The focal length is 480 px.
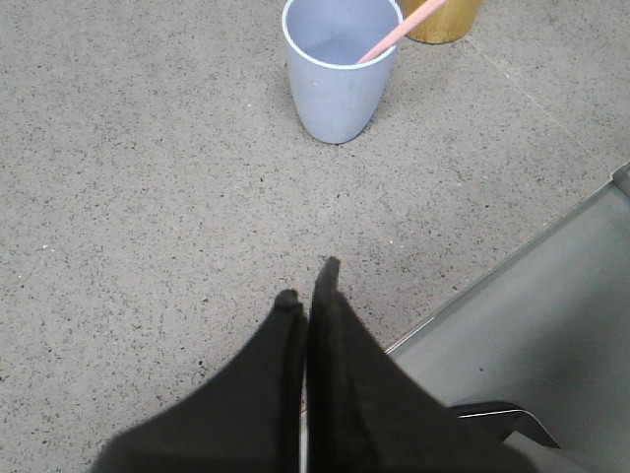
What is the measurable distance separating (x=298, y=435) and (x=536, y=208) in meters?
0.344

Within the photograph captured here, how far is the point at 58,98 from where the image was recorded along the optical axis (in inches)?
16.29

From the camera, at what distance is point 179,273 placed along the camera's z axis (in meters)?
0.349

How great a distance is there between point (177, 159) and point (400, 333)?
0.219 m

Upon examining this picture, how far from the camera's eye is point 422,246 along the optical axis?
1.180 ft

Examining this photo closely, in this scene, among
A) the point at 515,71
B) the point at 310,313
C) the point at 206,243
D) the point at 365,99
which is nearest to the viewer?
the point at 310,313

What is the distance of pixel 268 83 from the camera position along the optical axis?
423mm

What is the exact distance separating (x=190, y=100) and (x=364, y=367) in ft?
1.235

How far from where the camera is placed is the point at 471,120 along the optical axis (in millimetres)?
409

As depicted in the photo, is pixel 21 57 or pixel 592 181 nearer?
pixel 592 181

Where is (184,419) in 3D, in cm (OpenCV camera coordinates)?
(-1.7, 2.6, 6.2)

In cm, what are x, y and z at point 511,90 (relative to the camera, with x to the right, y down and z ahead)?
(17.0, -10.8, 42.3)

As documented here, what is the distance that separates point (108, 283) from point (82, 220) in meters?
0.057

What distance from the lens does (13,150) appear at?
0.391 m

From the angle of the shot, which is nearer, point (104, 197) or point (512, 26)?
point (104, 197)

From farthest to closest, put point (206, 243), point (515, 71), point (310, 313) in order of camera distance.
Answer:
point (515, 71)
point (206, 243)
point (310, 313)

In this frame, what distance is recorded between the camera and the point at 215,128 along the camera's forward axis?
40.2 cm

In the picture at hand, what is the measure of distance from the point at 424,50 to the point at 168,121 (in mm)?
236

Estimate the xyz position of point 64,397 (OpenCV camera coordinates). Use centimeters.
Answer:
(-16.1, 11.7, 31.2)

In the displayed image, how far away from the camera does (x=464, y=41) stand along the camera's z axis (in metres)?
0.446

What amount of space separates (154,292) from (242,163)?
12.0cm

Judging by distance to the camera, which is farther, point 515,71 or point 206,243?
point 515,71

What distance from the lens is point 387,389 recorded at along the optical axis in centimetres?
7.2
